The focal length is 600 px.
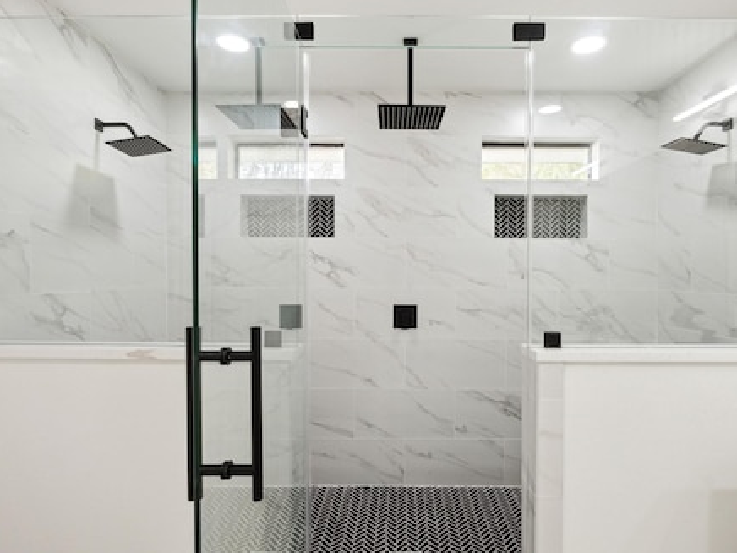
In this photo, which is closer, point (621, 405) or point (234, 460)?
point (234, 460)

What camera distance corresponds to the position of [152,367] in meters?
1.84

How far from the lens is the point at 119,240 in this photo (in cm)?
198

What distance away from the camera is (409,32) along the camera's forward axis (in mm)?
2175

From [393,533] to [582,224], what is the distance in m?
1.73

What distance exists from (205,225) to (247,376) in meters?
0.33

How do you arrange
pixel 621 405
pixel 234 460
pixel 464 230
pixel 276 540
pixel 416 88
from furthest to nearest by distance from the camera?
pixel 464 230
pixel 416 88
pixel 621 405
pixel 276 540
pixel 234 460

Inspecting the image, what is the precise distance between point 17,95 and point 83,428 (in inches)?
41.9

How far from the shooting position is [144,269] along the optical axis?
6.50ft

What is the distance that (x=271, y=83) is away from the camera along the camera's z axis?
1.54 metres

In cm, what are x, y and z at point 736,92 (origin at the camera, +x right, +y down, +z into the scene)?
(117, -58, 185)

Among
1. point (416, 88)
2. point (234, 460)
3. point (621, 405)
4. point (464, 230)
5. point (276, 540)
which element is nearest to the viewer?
point (234, 460)

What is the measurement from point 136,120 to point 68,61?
0.28 meters

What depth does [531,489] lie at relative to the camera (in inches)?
74.6

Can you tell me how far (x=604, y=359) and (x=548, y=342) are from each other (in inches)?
6.8

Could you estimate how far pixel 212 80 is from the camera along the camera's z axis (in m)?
1.08

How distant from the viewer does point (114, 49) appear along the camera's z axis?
6.56 ft

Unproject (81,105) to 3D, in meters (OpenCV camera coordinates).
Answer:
(-0.92, -0.55, 2.00)

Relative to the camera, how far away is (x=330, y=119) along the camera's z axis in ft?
10.7

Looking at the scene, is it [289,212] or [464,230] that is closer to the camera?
[289,212]

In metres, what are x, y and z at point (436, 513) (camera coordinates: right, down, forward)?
(0.35, 1.19, 2.97)

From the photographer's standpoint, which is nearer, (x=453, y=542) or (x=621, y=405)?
(x=621, y=405)

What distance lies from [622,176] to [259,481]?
1419mm
